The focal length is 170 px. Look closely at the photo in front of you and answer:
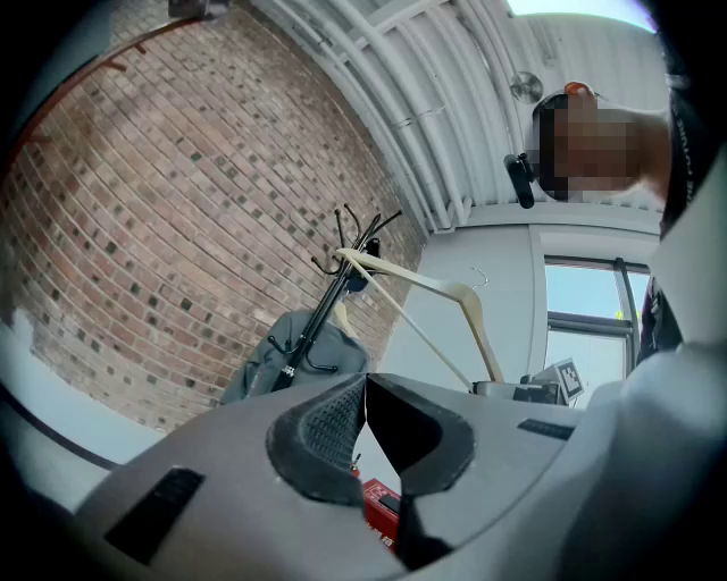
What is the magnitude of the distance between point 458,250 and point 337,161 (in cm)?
135.4

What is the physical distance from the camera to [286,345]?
646 mm

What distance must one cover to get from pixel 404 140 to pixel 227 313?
159.9 cm

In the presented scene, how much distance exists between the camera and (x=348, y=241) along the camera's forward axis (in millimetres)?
1029

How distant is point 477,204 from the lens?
5.026 ft

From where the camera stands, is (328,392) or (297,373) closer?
(328,392)

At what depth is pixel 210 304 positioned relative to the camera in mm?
542

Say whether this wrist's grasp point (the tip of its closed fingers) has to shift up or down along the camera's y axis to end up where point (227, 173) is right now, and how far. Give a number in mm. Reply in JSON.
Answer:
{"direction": "up", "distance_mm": 537}

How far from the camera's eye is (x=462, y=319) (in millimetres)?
1236

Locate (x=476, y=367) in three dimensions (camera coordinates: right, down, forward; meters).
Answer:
(0.778, 0.541, 1.007)

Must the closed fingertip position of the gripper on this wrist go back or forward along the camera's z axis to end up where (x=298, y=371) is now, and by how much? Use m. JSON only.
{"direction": "forward", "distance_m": 0.456}

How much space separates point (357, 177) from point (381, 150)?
45.5cm

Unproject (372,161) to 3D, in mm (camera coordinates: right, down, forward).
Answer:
(58, -962, 1111)

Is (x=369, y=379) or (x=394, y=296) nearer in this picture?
(x=369, y=379)

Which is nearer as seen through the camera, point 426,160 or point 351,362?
point 351,362

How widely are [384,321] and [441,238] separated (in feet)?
3.728

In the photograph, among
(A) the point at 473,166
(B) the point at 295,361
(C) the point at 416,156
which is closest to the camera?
(B) the point at 295,361

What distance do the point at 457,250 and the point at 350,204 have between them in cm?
117.8

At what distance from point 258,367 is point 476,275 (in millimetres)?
1666

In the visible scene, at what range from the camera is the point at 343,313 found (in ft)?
2.190

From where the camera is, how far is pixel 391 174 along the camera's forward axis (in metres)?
1.286

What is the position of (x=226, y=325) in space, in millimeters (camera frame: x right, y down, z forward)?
(-570, 148, 591)

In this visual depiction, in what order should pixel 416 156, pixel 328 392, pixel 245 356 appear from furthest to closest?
pixel 416 156, pixel 245 356, pixel 328 392

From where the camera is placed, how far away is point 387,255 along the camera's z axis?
4.360 feet

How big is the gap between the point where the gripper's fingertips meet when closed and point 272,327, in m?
0.713

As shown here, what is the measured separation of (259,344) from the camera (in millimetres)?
639

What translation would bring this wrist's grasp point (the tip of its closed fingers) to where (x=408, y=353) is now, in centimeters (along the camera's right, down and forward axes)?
(34.6, 46.3, 119.7)
